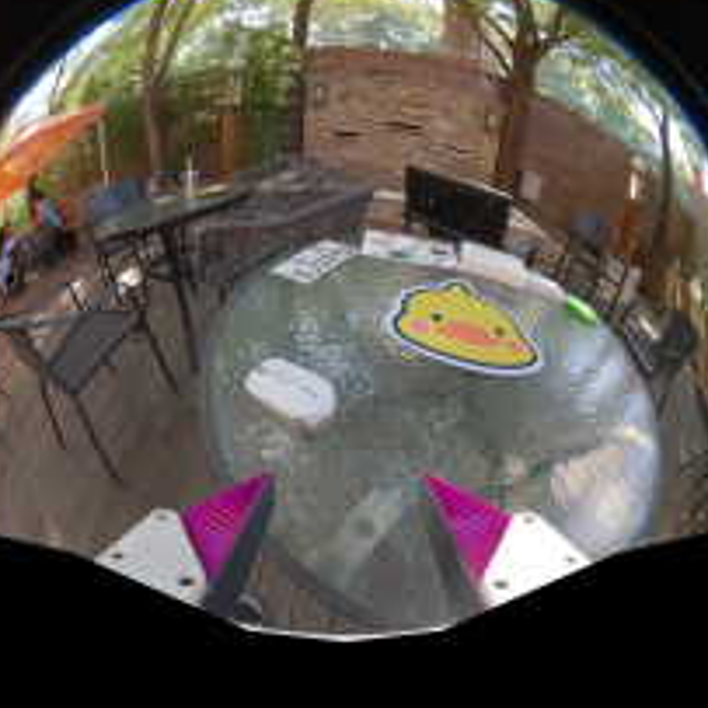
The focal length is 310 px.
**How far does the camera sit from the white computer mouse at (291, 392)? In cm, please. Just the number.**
29.1

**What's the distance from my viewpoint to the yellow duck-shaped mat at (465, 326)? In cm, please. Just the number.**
43.5

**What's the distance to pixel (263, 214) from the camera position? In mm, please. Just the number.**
1731

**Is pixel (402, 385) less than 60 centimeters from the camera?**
Yes

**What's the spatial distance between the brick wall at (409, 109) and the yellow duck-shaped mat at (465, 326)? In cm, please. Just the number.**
395.7

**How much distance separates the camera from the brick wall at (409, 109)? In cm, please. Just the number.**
286.6

